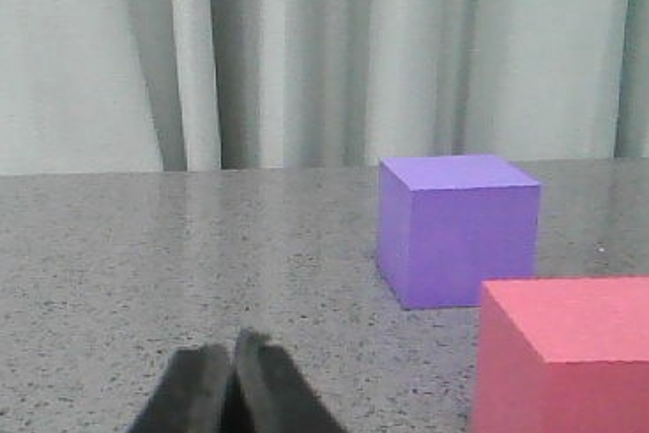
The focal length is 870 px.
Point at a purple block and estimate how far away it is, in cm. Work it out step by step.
Location: (457, 214)
Edges: (379, 232), (536, 232)
Span in pixels = 536 - 379 = 157 px
True span ≈ 7.6 cm
Depth = focal length * true span / span in pixels = 870 * 7.6 / 157 = 42.1 cm
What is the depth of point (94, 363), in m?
0.366
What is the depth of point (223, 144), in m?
0.688
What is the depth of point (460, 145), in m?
0.719
